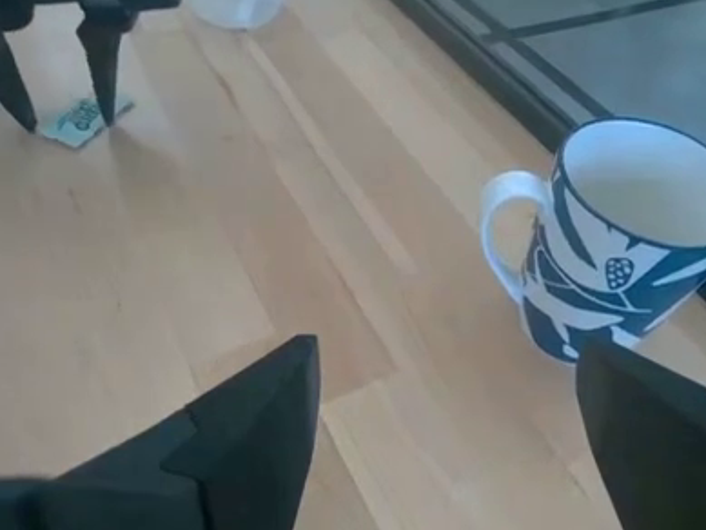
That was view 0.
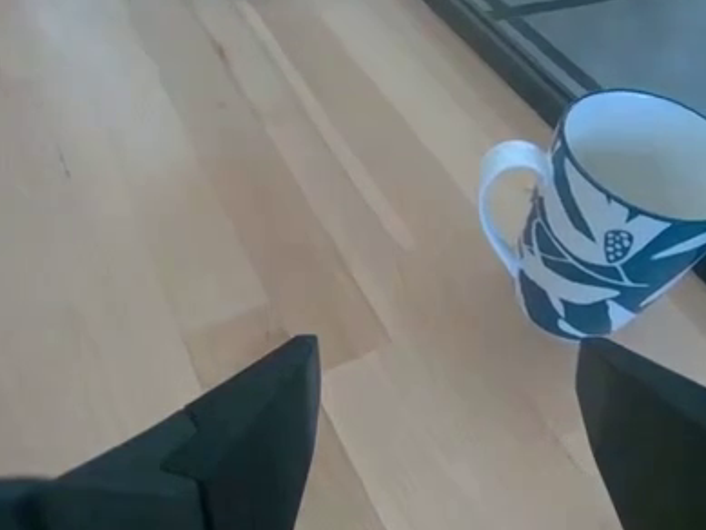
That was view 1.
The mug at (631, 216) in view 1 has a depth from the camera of 227 mm.
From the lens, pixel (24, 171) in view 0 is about 384 mm away.
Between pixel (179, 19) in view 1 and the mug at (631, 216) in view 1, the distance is 391 mm.
